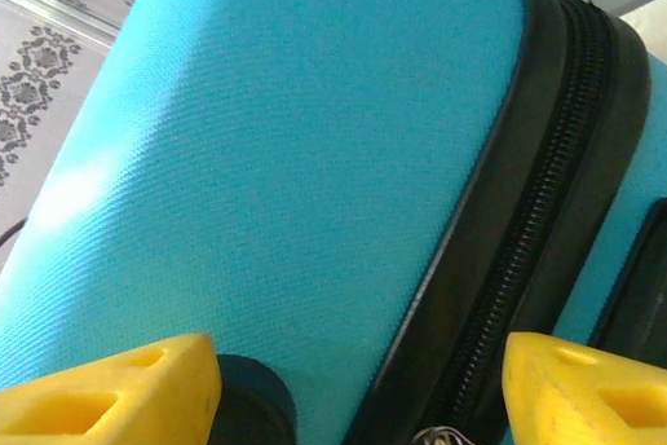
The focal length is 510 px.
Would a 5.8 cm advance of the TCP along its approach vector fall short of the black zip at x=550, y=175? No
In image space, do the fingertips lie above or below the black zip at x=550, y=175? Below
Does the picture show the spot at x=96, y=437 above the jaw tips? No
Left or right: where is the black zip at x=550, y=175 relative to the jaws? Right
